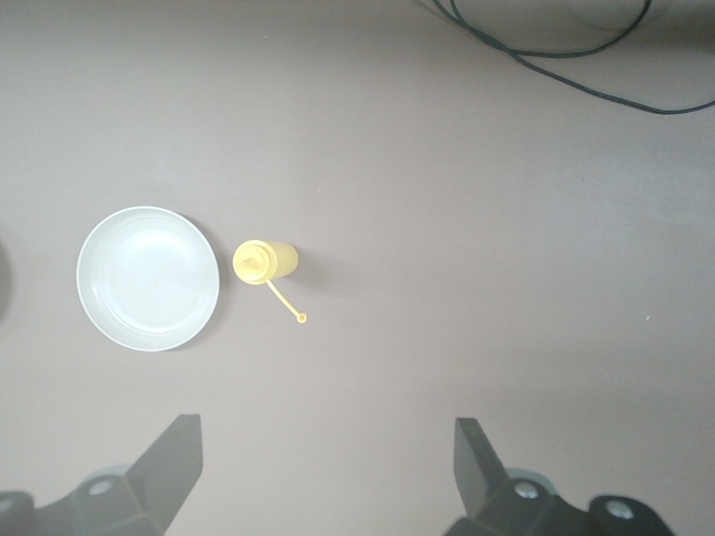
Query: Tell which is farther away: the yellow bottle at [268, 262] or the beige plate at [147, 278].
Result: the beige plate
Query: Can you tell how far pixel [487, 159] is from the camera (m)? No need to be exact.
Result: 0.58 m
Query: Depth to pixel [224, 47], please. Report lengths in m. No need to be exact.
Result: 0.58 m
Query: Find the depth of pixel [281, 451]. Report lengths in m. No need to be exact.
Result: 0.62 m
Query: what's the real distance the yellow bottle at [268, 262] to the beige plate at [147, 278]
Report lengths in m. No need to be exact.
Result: 0.25 m
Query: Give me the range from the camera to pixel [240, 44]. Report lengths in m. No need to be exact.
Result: 0.58 m
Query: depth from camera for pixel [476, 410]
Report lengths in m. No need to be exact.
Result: 0.60 m
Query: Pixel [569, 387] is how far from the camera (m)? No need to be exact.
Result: 0.59 m
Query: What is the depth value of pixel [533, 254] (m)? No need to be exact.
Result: 0.58 m
